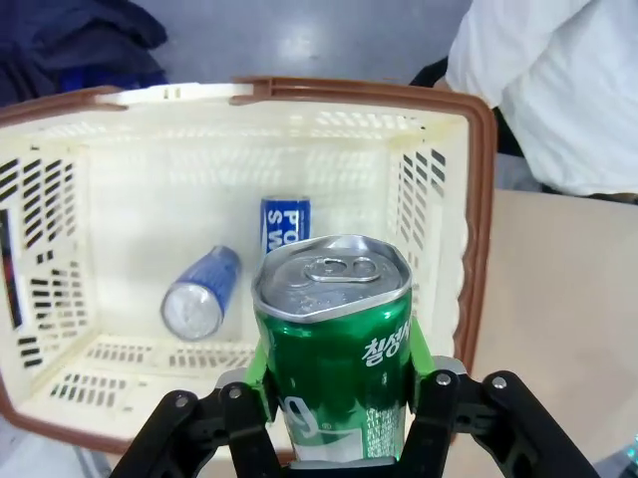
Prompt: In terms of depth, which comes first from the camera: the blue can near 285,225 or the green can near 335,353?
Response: Looks like the green can.

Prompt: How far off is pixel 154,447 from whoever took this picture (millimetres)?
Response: Its depth is about 79 mm.

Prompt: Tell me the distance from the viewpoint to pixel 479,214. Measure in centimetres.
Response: I'd estimate 21.0 cm.

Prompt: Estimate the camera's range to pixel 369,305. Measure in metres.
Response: I'd say 0.103 m.

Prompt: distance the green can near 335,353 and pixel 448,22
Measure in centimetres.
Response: Around 140.6 cm, point to point.

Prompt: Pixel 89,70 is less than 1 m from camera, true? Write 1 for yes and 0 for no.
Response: 1

